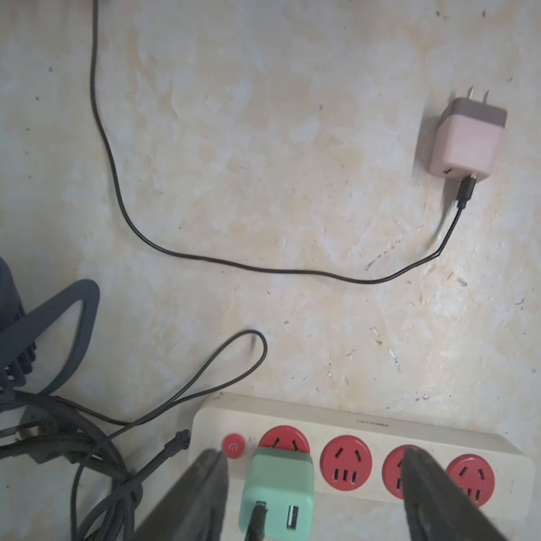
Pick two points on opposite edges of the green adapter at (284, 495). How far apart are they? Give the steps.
True span ≈ 3.9 cm
Endpoints: (243, 489), (314, 500)
Span in the image = √((314 - 243)² + (500 - 489)²) = 72 px
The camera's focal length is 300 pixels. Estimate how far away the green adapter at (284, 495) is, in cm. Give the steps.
Depth = focal length × true span / span in the image = 300 × 3.9 / 72 = 16.2 cm
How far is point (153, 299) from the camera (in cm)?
23.1
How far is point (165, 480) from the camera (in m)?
0.23
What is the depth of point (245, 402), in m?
0.22
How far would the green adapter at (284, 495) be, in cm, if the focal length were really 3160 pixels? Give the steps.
Depth = focal length × true span / span in the image = 3160 × 3.9 / 72 = 171.2 cm
